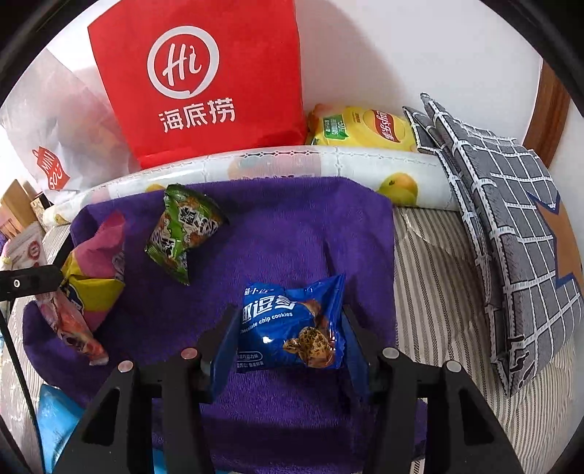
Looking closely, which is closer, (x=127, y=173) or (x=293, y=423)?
(x=293, y=423)

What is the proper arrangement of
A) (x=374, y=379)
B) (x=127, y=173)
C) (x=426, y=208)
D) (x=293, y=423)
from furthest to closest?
(x=127, y=173) → (x=426, y=208) → (x=293, y=423) → (x=374, y=379)

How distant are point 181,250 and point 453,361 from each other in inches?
6.93

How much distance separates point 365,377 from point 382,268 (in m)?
0.08

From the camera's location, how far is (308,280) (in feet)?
0.52

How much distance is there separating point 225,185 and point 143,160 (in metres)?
0.16

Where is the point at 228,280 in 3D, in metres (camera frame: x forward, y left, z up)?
(0.165, 0.046, -0.021)

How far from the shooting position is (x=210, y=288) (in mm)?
162

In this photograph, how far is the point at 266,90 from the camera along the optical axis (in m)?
0.17

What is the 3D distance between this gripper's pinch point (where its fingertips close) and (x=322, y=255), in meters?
0.06

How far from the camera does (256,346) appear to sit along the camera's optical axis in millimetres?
99

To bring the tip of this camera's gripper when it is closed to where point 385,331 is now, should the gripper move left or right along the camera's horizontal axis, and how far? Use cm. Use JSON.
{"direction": "right", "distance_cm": 4.9}

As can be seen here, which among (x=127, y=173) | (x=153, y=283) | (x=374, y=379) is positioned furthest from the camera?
(x=127, y=173)

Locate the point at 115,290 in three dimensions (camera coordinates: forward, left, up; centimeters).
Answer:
(13.3, 13.3, -2.9)

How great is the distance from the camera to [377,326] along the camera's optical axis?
4.14 inches

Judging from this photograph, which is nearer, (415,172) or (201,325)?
(201,325)

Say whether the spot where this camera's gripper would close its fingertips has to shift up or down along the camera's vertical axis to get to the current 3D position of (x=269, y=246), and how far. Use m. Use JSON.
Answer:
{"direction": "up", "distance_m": 0.042}

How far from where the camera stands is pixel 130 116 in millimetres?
180

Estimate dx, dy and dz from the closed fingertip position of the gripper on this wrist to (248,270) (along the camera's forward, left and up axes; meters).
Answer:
(0.039, 0.032, 0.023)

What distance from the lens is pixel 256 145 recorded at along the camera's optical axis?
0.21 metres

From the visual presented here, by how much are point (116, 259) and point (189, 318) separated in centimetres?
7.8

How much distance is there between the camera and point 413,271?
0.17 metres

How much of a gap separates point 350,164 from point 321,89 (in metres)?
0.16

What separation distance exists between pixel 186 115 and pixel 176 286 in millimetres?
176

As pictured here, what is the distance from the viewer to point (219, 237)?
0.626 ft

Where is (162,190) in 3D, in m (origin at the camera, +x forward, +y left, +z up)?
(0.195, 0.127, 0.063)

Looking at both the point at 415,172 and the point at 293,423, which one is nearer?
the point at 293,423
